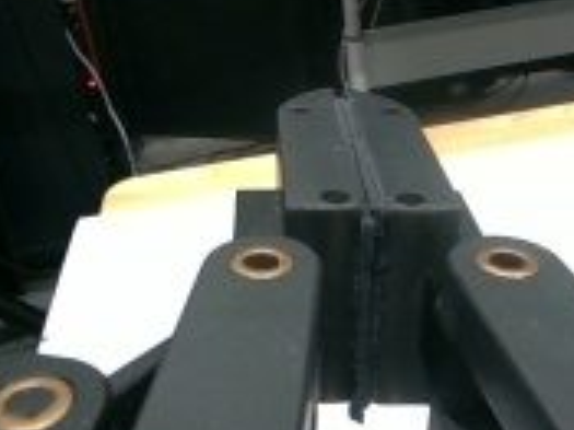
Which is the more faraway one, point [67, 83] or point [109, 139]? Of point [67, 83] and point [109, 139], the more distant from the viewpoint is point [109, 139].
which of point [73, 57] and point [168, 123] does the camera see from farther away Looking at point [73, 57] and point [168, 123], the one further back is point [168, 123].
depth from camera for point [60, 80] Point [60, 80] lies at roughly 1.58 meters from the camera.
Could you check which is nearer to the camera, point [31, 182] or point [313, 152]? For point [31, 182] versus point [313, 152], closer to the camera is point [313, 152].
